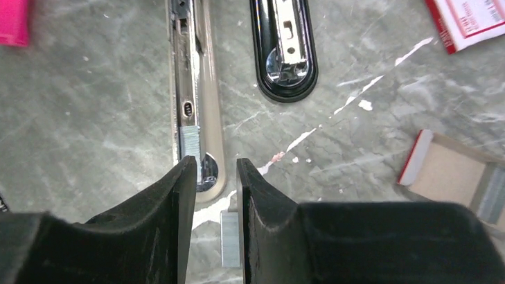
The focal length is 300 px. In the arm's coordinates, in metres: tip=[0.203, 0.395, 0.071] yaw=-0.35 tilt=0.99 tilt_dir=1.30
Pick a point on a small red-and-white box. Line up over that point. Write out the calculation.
Small red-and-white box: at (467, 5)
Going straight down, the gripper lands at: (230, 164)
Offset right in the image ≈ 0.154 m
Offset up in the image ≈ 0.100 m
Image right, in the arm's axes = (cos(yaw), sin(yaw)) = (cos(-0.35), sin(-0.35)) = (0.939, -0.343)
Image up, in the arm's axes = (-sin(yaw), cos(yaw)) = (0.343, 0.939)
Move = offset right · image right + offset up · image up = 0.154 · (0.939, -0.343) + 0.100 · (0.343, 0.939) = (0.179, 0.041) m
Target = tip + move = (0.203, 0.395) + (0.179, 0.041) = (0.382, 0.436) m
Length of the move = √(0.179² + 0.041²) = 0.184 m
Lined up before moving (within 0.02 m)? 0.184 ≥ 0.02, so no
